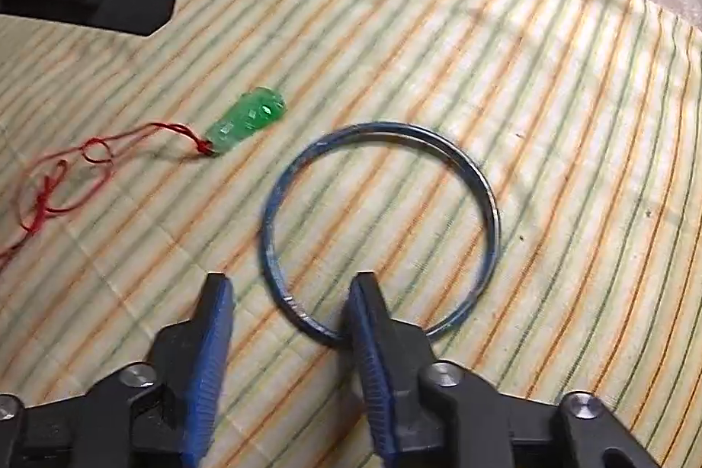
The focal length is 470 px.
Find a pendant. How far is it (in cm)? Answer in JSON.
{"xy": [248, 117], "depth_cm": 16.1}
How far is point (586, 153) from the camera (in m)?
0.137
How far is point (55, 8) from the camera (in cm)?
8.6
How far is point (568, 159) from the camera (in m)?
0.136
